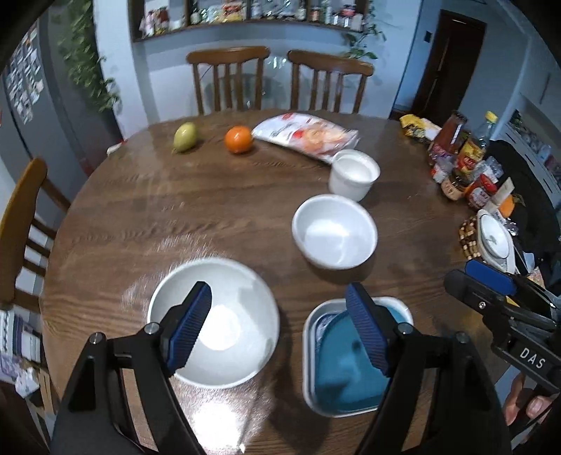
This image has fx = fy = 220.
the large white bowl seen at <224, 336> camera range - 0.236m
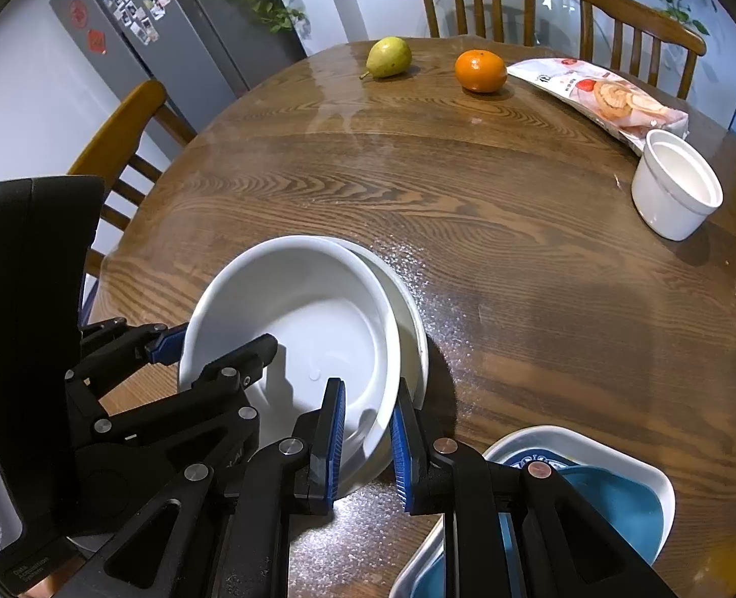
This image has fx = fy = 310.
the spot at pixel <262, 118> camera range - 0.377m
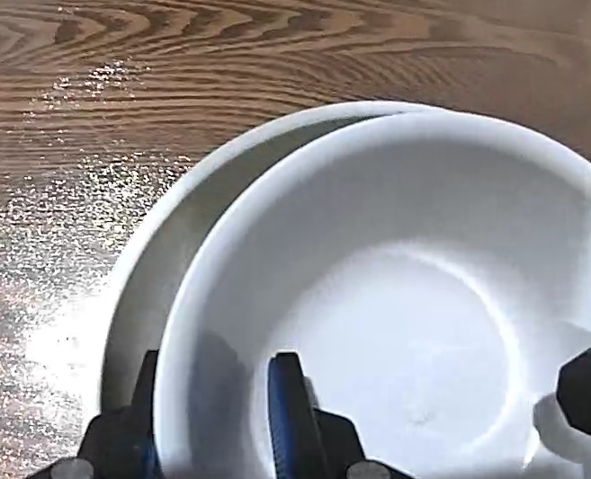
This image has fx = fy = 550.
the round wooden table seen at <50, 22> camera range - 0.215m
